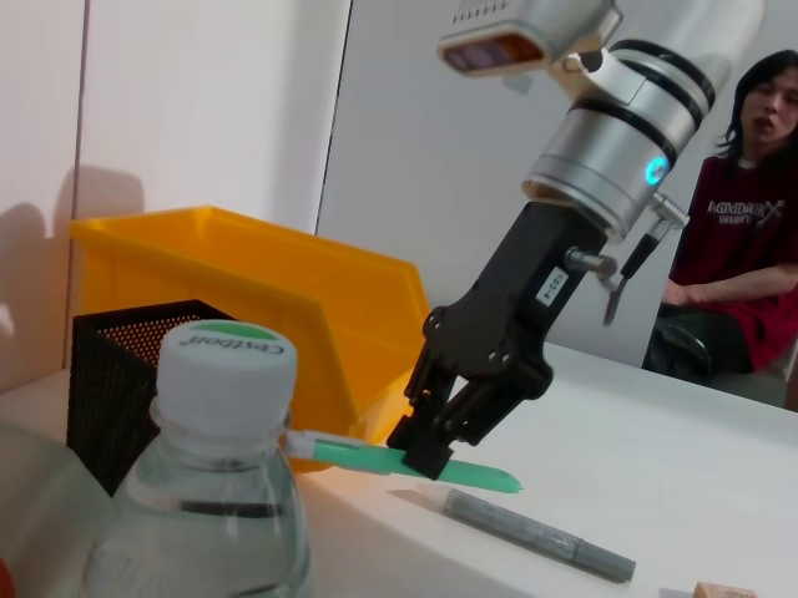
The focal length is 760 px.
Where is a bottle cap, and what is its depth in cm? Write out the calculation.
Location: (226, 370)
Edges: (159, 369), (293, 388)
Size in the image = sqrt((293 - 159)^2 + (388 - 369)^2) = 135 px
Real size ≈ 3.1 cm
Distance from the camera = focal length * real size / size in the image = 760 * 3.1 / 135 = 17.5 cm
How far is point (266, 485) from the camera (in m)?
0.184
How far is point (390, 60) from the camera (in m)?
0.826
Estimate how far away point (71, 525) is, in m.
0.317
